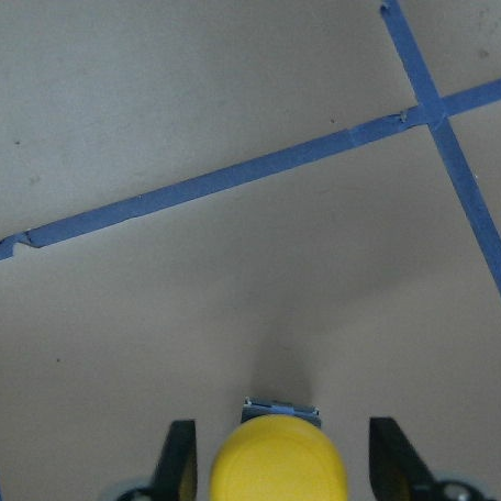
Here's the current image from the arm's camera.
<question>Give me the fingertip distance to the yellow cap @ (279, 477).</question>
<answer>About 2.0 centimeters straight-line.</answer>
